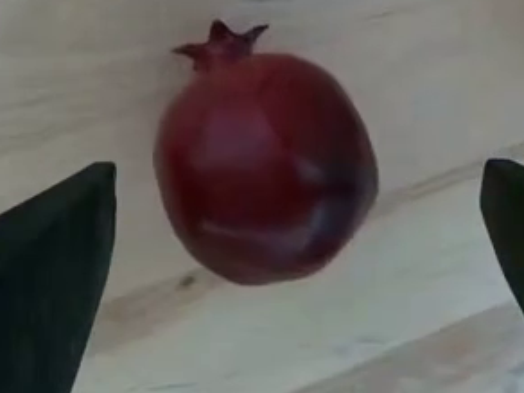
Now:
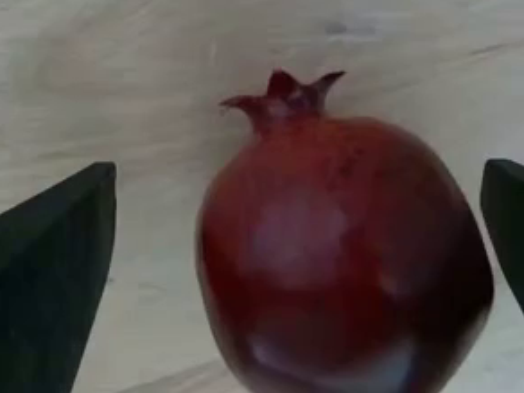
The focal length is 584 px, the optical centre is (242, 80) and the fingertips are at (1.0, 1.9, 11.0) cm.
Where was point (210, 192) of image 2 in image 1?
[165, 116]
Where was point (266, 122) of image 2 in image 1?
[208, 63]
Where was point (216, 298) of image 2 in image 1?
[173, 187]
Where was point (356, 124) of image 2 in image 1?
[277, 59]
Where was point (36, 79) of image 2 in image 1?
[20, 35]
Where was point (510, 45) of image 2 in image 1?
[395, 12]
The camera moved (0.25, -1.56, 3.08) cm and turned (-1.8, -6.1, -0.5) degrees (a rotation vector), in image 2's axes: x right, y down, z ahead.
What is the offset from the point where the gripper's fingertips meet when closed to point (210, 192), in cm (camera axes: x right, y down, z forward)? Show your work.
Match in image 1: (165, 116)
Lens distortion: small
Without the rotation = (165, 116) rotated by (1.8, 6.1, 0.5) degrees = (227, 97)
Disparity in y = 97 - 192 = -95 px
Pixels from centre = 97 - 80 = 17 px
Depth = (focal length * move down - pixels from centre * move ahead) / disparity = (584 * (-1.56) - 17 * 3.08) / (-95) = (-911.04 - 52.36) / (-95) = -963.4 / (-95) = 10.1 cm
Right of the camera = (x - centre x) * depth / focal length = (210 - 242) * 10.1 / 584 = -0.6 cm
Down from the camera = (y - centre y) * depth / focal length = (192 - 80) * 10.1 / 584 = 1.9 cm
From the fingertips = (right, down, depth) - fingertips = (-0.6, 1.9, 10.1) - (1.0, 1.9, 11.0) = (-1.6, 0.0, -0.9) cm
Would the fingertips close on that exact spot? yes
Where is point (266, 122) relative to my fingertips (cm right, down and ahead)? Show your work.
Match in image 1: (208, 63)
Lens distortion: small
Without the rotation = (208, 63) rotated by (1.8, 6.1, 0.5) degrees = (270, 45)
Disparity in y = 45 - 122 = -77 px
Pixels from centre = 45 - 80 = -35 px
Depth = (focal length * move down - pixels from centre * move ahead) / disparity = (584 * (-1.56) - (-35) * 3.08) / (-77) = (-911.04 - (-107.8)) / (-77) = -803.24 / (-77) = 10.4 cm
Right of the camera = (x - centre x) * depth / focal length = (266 - 242) * 10.4 / 584 = 0.4 cm
Down from the camera = (y - centre y) * depth / focal length = (122 - 80) * 10.4 / 584 = 0.7 cm
From the fingertips = (right, down, depth) - fingertips = (0.4, 0.7, 10.4) - (1.0, 1.9, 11.0) = (-0.6, -1.2, -0.6) cm
Would the fingertips close on that exact spot? maybe
